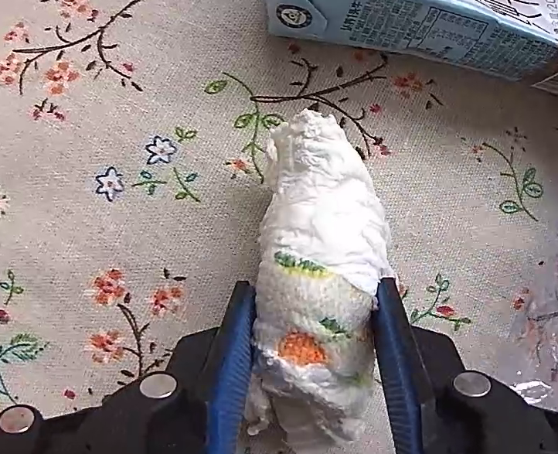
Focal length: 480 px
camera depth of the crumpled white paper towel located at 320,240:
10.5 centimeters
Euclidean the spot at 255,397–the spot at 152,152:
7.5 centimeters
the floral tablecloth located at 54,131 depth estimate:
13.4 centimeters
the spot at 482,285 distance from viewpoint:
14.8 centimeters
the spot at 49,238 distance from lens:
13.2 centimeters
